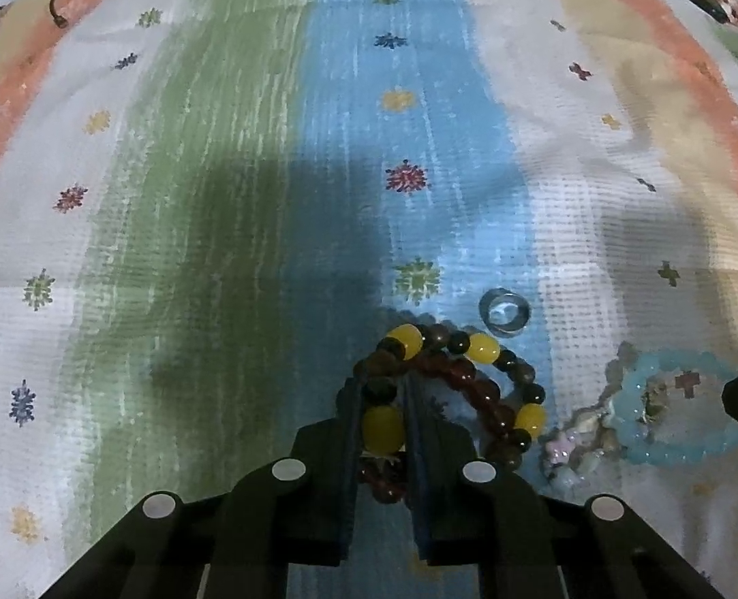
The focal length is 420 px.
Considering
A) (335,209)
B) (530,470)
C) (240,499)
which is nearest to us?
(240,499)

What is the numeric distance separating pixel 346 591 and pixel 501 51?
1.048ft

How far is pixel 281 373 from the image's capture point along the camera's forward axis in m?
0.163

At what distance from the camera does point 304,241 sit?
18.4 cm

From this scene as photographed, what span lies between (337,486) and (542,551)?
0.131ft

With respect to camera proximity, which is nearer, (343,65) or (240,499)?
(240,499)

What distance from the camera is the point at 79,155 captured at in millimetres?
197

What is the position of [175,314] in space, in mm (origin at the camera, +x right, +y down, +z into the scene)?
(-84, 7, 168)

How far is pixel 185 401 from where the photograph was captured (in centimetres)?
15.5

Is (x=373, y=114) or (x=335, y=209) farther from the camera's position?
(x=373, y=114)

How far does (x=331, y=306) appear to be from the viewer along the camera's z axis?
0.174 meters

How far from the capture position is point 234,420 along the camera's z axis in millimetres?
155

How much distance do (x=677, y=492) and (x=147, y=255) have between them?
279mm

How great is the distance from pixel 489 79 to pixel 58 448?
309 millimetres

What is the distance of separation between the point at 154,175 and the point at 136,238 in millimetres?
38

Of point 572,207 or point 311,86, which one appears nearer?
point 572,207

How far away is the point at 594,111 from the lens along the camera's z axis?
0.226 meters

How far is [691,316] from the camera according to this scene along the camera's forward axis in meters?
0.176

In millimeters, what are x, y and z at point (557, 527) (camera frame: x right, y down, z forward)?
(35, 44, 65)

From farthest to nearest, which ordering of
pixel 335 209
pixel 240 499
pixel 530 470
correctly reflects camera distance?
pixel 335 209, pixel 530 470, pixel 240 499

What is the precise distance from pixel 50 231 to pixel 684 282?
1.143ft

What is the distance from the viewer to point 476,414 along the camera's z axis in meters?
0.161

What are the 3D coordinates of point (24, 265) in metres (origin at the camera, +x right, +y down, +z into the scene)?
(-0.187, -0.017, 0.169)
